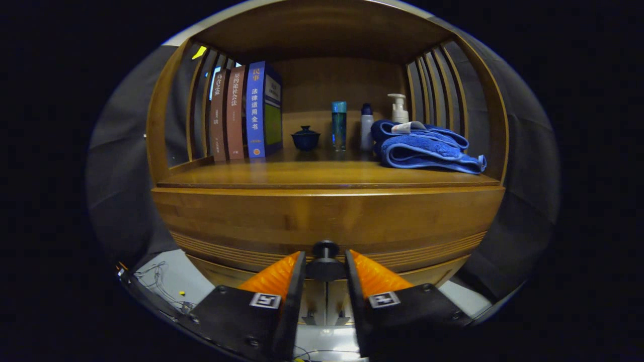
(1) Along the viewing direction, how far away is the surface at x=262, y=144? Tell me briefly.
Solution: About 336 mm.
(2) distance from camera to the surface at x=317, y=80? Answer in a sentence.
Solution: The depth is 407 mm.
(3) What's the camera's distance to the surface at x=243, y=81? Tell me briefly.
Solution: 269 mm.
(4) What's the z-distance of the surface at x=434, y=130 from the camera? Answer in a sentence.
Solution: I'd estimate 205 mm.
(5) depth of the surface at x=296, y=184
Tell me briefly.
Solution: About 138 mm from the camera.
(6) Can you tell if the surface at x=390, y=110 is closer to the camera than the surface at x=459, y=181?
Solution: no
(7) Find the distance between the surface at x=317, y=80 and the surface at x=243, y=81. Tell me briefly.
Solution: 237 mm
